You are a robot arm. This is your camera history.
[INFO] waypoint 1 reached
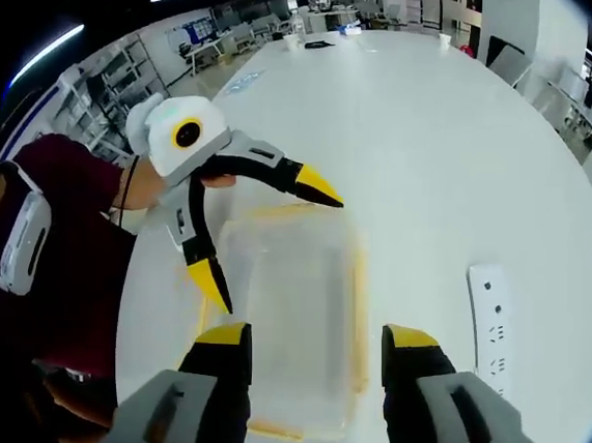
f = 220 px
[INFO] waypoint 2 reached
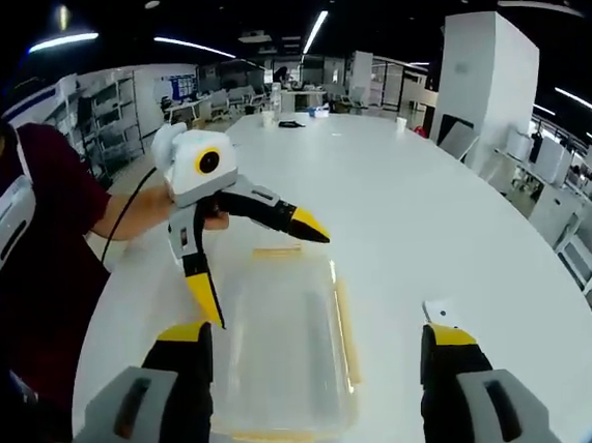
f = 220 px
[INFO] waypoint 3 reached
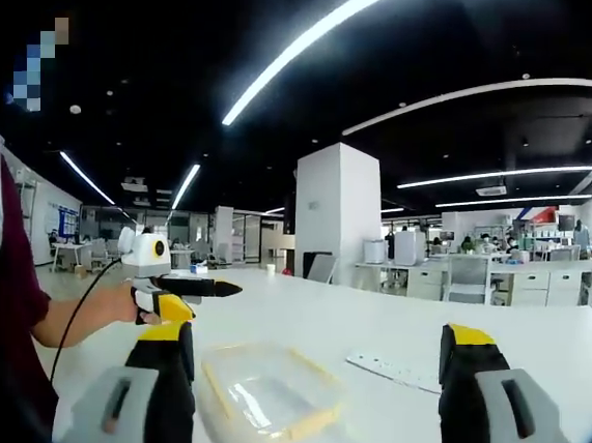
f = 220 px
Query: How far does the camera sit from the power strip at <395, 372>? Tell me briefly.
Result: Close to 11.9 inches.
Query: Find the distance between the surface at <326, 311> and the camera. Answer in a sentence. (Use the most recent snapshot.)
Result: The depth is 29.4 inches.
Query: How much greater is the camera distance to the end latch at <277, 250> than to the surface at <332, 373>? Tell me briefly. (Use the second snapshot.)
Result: About 6.5 inches further away.
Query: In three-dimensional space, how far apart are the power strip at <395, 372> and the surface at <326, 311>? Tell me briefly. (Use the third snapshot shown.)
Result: Approximately 17.8 inches.
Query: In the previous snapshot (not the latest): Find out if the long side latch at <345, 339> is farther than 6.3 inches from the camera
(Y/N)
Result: Y
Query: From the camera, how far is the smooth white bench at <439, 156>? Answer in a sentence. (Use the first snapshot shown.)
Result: It's 11.7 inches away.
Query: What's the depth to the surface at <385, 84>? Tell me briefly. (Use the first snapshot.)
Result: Looks like 18.3 inches.
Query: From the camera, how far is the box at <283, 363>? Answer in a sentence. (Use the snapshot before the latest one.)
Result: The box at <283, 363> sits about 8.6 inches away.
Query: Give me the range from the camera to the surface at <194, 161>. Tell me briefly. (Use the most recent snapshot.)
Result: 164.2 inches or so.
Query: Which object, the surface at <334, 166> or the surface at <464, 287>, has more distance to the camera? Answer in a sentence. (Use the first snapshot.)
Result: It would be the surface at <334, 166>.
